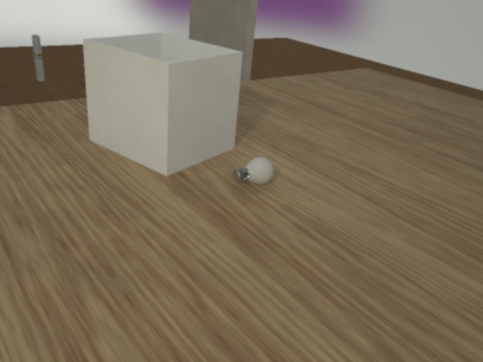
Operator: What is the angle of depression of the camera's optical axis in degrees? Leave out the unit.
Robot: 27
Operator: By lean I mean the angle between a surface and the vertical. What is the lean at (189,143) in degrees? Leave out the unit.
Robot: 0
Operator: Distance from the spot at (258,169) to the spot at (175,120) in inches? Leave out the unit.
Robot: 4.0
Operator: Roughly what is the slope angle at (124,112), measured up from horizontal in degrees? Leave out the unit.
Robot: 90
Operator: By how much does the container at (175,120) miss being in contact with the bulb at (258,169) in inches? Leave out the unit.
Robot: 2.5
